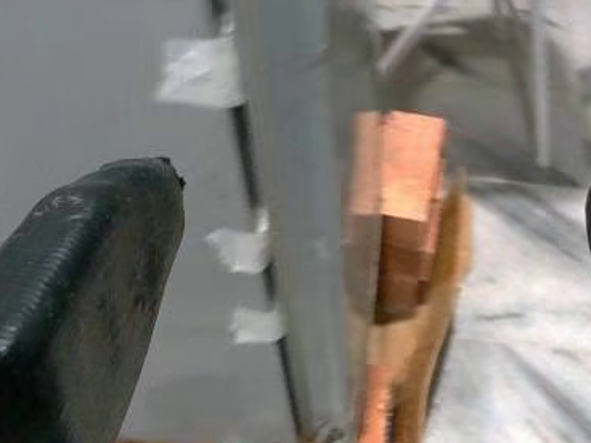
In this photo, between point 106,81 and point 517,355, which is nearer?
point 106,81

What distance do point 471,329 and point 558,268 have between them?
0.182m

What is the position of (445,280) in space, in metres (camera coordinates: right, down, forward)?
(0.216, 0.083, 0.935)

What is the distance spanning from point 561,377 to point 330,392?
1.691ft

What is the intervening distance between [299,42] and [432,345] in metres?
0.652

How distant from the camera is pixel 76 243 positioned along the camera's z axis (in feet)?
0.232

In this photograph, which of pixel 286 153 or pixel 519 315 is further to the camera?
pixel 519 315

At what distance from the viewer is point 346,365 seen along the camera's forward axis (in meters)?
0.478

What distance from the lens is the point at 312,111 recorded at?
11.25 inches

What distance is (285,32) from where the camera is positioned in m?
0.255

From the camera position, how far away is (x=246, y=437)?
57.3 cm

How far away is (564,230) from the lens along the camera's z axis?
3.400 ft

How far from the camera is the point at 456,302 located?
96.7cm

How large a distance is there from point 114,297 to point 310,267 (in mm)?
297

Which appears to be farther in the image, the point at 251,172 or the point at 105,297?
the point at 251,172

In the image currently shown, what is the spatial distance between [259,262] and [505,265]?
72.2 centimetres

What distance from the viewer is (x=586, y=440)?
82.8 centimetres

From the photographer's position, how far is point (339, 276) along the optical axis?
382 millimetres

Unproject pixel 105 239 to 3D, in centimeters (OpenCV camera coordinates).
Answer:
(-2.1, 0.2, 7.4)

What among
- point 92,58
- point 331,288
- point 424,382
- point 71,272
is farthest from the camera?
point 424,382

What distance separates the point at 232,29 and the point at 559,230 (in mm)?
909

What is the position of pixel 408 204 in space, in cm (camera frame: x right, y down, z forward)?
(14.6, -2.2, 83.5)

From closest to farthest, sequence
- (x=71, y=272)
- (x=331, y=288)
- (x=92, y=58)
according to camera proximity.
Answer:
(x=71, y=272), (x=92, y=58), (x=331, y=288)
